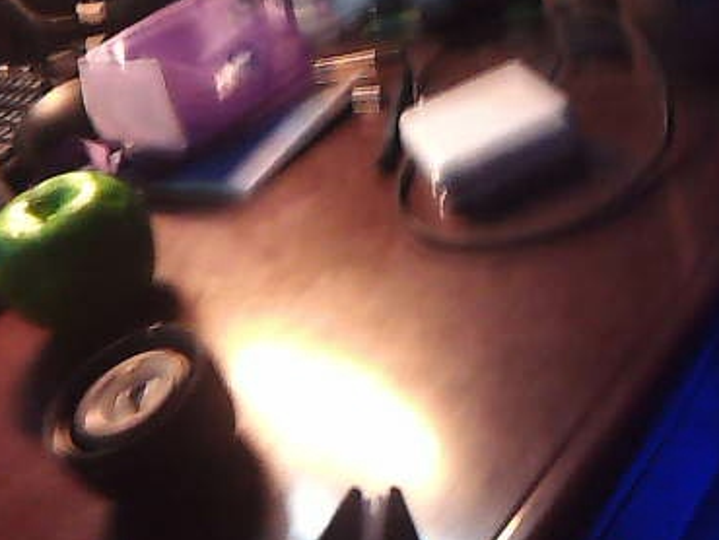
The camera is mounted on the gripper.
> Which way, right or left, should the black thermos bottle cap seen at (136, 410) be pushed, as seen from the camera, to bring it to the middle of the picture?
Right.
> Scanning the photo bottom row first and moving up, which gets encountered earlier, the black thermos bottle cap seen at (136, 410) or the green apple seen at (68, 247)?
The black thermos bottle cap.
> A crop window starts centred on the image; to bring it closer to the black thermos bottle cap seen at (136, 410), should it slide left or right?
Left.
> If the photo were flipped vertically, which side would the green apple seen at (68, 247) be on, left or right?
Left.
